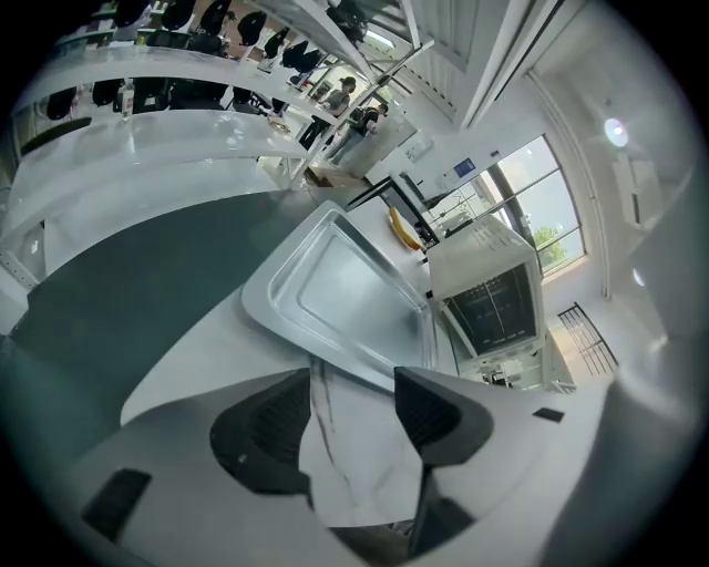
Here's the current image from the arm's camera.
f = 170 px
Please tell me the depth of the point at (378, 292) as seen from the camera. 26.3 centimeters.
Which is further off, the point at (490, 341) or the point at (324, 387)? The point at (490, 341).
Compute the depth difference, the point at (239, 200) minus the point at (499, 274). 73.1 centimeters.
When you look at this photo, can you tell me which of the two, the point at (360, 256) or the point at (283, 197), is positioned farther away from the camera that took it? The point at (283, 197).
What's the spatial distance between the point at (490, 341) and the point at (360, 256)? 56.3 centimeters.
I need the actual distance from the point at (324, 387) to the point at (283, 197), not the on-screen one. 166.5 centimeters.
